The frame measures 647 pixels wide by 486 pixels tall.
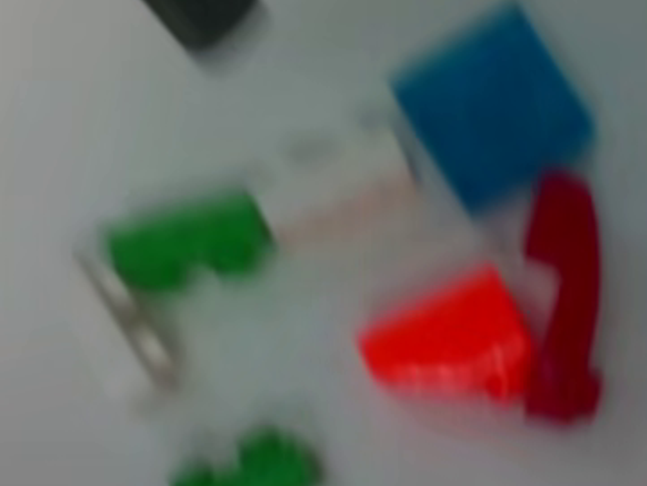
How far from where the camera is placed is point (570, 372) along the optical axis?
209 mm

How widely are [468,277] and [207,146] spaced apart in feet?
0.221

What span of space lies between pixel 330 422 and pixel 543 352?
0.156ft

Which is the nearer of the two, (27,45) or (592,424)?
(592,424)

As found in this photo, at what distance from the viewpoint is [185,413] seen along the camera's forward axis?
0.762 ft

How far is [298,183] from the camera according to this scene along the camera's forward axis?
8.79 inches

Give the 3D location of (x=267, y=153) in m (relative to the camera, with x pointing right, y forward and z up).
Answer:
(-0.012, 0.240, 0.019)

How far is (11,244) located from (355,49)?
3.40 inches

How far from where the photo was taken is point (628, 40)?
0.230 meters

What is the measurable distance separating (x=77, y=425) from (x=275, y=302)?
0.161ft

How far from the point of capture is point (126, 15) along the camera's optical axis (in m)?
0.252

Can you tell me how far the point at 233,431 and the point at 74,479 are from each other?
0.035 meters

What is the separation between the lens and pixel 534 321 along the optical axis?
221 millimetres

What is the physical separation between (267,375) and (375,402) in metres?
0.024

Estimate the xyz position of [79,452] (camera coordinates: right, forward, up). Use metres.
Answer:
(-0.051, 0.235, -0.044)

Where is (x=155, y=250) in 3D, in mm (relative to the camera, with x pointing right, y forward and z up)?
(-34, 226, -2)

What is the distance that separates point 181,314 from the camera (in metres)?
0.237

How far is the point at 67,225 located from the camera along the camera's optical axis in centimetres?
24.5

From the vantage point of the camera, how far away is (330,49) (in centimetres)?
24.2
